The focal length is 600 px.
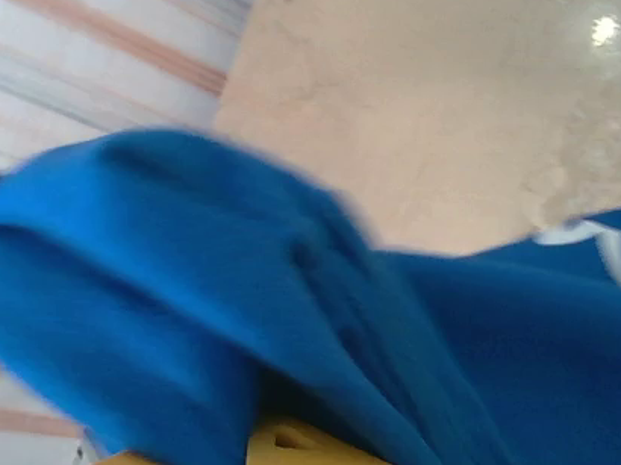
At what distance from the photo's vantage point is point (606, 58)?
14.72 inches

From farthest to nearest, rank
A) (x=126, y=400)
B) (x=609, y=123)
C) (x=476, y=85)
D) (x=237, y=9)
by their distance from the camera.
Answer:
(x=237, y=9) > (x=476, y=85) > (x=609, y=123) > (x=126, y=400)

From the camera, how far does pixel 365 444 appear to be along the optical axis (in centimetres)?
7.9

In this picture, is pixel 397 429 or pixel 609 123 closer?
pixel 397 429

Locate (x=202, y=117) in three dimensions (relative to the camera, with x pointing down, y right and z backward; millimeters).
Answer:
(-162, -153, -826)

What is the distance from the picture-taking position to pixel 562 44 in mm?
400

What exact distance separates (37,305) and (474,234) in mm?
361

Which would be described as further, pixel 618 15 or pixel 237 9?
pixel 237 9

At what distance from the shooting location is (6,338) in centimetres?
7.6

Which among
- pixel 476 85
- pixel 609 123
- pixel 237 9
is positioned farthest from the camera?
pixel 237 9

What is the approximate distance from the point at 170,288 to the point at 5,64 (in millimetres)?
715

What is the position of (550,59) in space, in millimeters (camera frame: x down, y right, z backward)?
(-112, 153, -404)

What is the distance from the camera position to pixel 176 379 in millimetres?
74

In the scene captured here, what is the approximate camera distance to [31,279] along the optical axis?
0.268ft

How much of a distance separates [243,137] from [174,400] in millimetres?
635

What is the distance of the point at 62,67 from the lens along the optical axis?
70.7 centimetres

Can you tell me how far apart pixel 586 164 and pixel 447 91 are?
133 mm

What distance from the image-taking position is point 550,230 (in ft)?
1.168

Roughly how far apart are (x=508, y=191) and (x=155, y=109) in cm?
53.0

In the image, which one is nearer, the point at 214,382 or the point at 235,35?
the point at 214,382

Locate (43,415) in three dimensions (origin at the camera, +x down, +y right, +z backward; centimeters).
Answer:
(24.9, -36.2, -77.0)

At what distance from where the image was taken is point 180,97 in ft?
2.632

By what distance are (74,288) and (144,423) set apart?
0.022 metres
